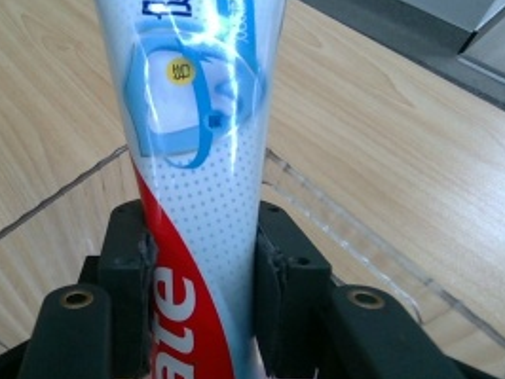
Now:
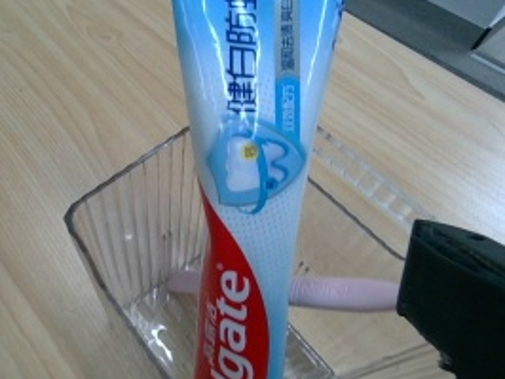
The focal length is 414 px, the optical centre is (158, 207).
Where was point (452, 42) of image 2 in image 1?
[439, 46]
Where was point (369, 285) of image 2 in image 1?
hidden
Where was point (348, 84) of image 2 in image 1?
[329, 93]
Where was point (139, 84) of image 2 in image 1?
[97, 98]
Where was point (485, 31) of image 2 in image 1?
[471, 35]
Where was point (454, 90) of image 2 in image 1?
[446, 96]
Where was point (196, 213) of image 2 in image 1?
hidden
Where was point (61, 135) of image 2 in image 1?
[6, 158]
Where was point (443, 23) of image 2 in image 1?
[429, 28]
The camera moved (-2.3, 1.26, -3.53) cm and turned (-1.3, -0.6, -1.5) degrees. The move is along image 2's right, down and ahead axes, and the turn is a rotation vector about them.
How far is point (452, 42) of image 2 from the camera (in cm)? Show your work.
In image 1: (439, 46)
Lens distortion: small
Without the rotation = (439, 46) rotated by (1.3, 0.6, 1.5) degrees = (452, 41)
Disparity in y = 41 − 42 = -1 px, too small to triangulate
Estimated depth ≈ 132.2 cm
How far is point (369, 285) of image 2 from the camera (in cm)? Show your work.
In image 1: hidden, so can't triangulate
Estimated depth ≈ 14.5 cm
